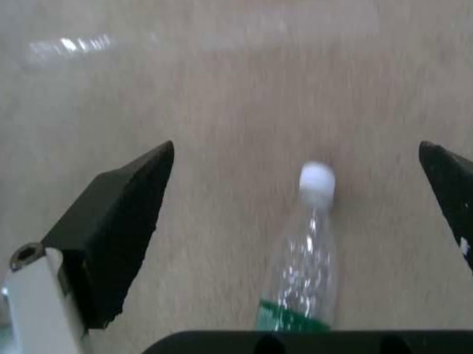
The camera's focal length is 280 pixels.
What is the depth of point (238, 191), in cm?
26.5
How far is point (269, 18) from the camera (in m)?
0.32
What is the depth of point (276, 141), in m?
0.27
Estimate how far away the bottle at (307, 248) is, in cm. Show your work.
Actual size ≈ 5.1 cm
Edge pixels: (274, 244), (335, 252)
Apparent size = √((335 - 274)² + (252 - 244)²) = 62 px
Depth = focal length · actual size / apparent size = 280 · 5.1 / 62 = 23.0 cm
